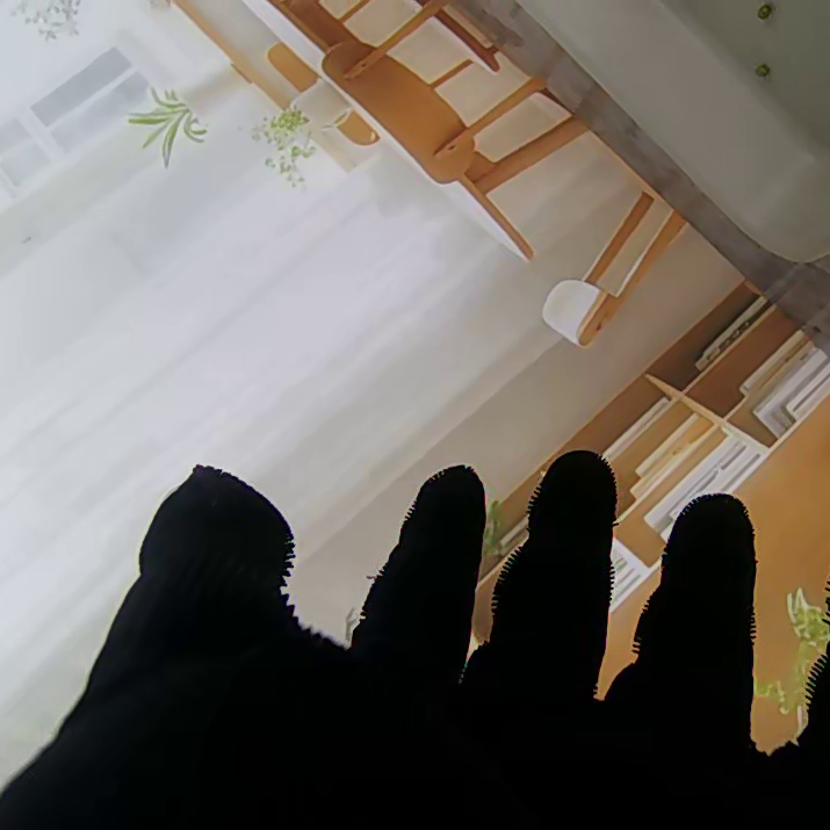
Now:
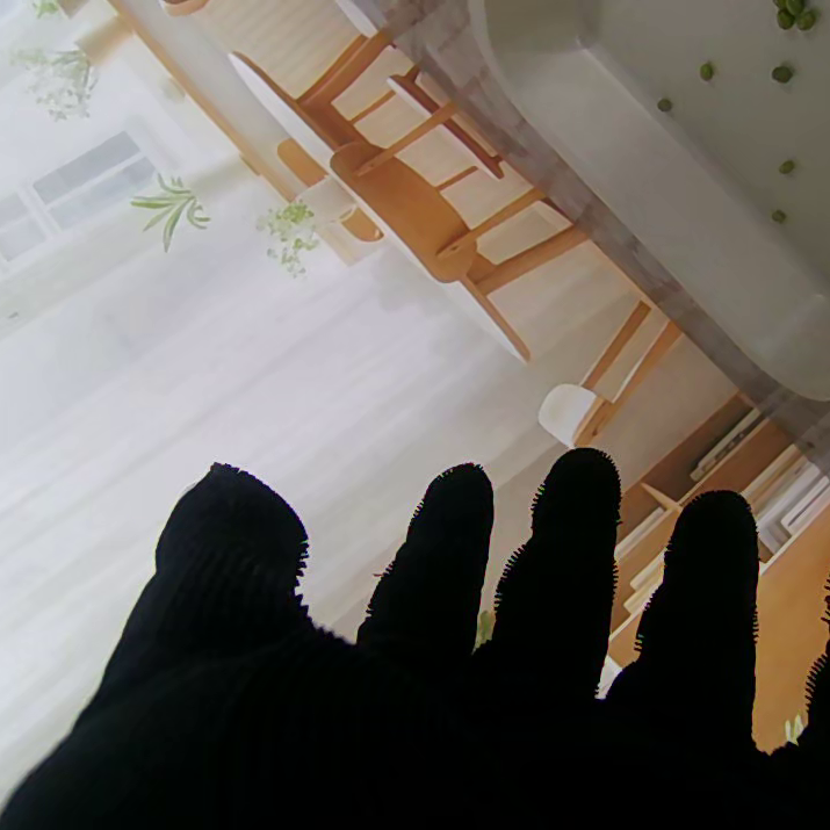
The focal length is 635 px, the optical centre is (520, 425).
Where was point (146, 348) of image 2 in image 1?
[157, 265]
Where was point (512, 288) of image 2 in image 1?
[512, 185]
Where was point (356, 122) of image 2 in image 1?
[346, 20]
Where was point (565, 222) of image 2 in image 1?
[564, 113]
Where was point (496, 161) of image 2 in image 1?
[491, 53]
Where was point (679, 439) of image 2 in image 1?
[684, 330]
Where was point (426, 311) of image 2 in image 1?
[426, 214]
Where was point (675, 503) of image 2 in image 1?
[679, 393]
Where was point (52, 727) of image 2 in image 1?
[106, 617]
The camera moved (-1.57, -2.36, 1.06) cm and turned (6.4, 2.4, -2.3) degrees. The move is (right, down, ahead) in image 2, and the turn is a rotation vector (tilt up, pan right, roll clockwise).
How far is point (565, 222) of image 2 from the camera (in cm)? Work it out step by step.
In image 1: (564, 113)
Lens distortion: small
With the camera's turn undone = (564, 113) rotated by (-6.4, -2.4, 2.3) degrees = (546, 199)
Shift in y = 199 − 222 = -23 px
Pixels from centre = 199 − 425 = -226 px
Depth = (focal length × move down − pixels from centre × move ahead) / shift = (635 × (-2.36) − (-226) × 1.06) / (-23) = (-1498.6 − (-239.56)) / (-23) = -1259.04 / (-23) = 54.7 cm
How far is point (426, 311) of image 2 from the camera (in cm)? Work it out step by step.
In image 1: (426, 214)
Lens distortion: small
With the camera's turn undone = (426, 214) rotated by (-6.4, -2.4, 2.3) degrees = (409, 285)
Shift in y = 285 − 311 = -26 px
Pixels from centre = 285 − 425 = -140 px
Depth = (focal length × move down − pixels from centre × move ahead) / shift = (635 × (-2.36) − (-140) × 1.06) / (-26) = (-1498.6 − (-148.4)) / (-26) = -1350.2 / (-26) = 51.9 cm
